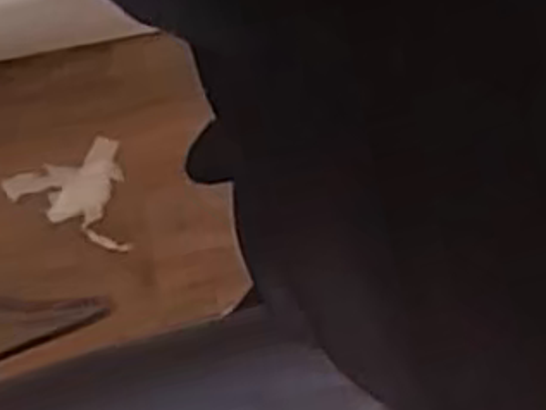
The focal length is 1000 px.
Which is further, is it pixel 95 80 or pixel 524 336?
pixel 95 80

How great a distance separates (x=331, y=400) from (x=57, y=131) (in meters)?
0.716

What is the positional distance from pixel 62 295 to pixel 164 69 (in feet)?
0.994

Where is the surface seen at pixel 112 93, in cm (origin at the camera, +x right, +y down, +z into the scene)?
(-19.4, -13.5, 123.2)

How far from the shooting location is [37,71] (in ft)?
4.122

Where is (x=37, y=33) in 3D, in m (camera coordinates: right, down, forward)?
(-0.278, -0.203, 1.202)

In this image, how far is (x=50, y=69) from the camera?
4.107 feet

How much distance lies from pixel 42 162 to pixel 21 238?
0.090m

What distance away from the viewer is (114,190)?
3.782 ft

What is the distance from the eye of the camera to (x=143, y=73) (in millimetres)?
1239

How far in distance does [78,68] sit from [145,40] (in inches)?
3.49

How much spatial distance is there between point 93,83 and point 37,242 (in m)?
0.222

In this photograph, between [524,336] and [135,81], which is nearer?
[524,336]

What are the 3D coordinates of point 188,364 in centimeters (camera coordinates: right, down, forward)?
(-4.6, 8.8, 56.3)

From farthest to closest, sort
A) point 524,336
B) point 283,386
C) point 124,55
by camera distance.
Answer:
1. point 124,55
2. point 283,386
3. point 524,336

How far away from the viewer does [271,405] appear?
553mm

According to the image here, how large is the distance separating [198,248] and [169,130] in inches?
5.56

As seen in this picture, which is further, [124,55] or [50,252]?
[124,55]

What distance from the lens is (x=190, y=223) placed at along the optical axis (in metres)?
1.156

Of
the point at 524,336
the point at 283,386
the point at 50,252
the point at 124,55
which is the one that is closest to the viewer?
the point at 524,336

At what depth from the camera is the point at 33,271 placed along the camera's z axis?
1131 millimetres

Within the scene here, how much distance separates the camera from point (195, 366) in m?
0.563

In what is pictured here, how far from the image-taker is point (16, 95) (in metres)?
1.251
